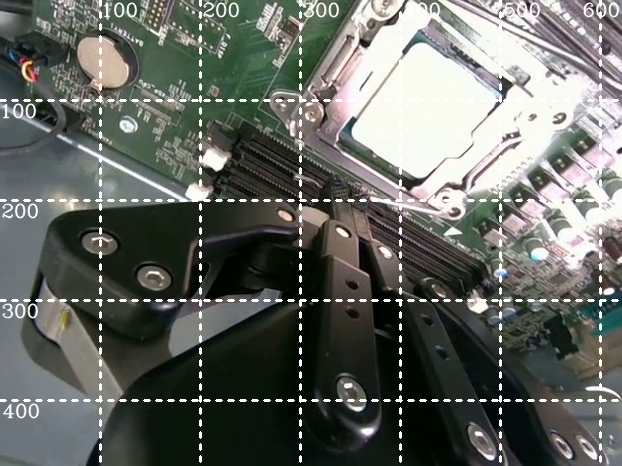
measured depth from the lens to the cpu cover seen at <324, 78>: 142 mm.
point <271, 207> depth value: 113 mm.
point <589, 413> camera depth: 181 mm.
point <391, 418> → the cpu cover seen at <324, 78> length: 116 mm.
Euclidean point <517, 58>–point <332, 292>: 114 mm.
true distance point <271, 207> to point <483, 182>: 106 mm.
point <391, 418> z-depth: 70 mm.
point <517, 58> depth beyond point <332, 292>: 51 mm.
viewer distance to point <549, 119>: 148 mm.
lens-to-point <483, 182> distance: 170 mm.
